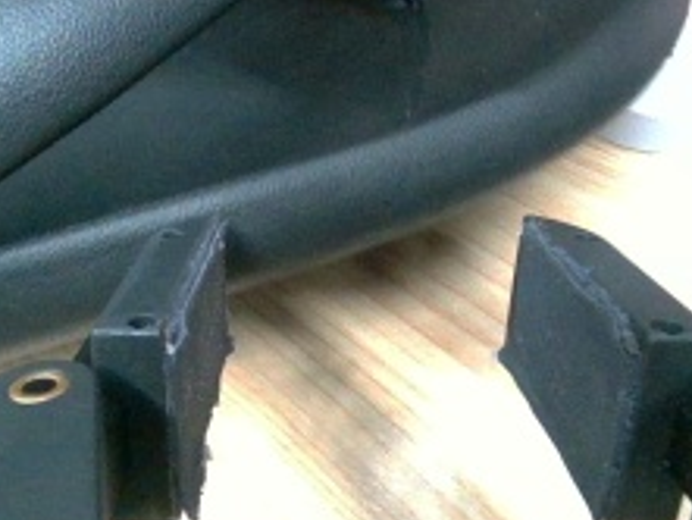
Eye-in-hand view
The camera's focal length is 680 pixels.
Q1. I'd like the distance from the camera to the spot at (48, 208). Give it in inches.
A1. 4.1 in

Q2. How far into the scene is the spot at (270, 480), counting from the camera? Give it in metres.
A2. 0.135 m

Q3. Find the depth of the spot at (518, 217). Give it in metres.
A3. 0.166 m

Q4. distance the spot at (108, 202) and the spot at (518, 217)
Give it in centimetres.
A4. 9.9 cm

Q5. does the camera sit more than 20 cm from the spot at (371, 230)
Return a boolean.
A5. False

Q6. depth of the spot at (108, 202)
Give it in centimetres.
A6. 10.7 cm

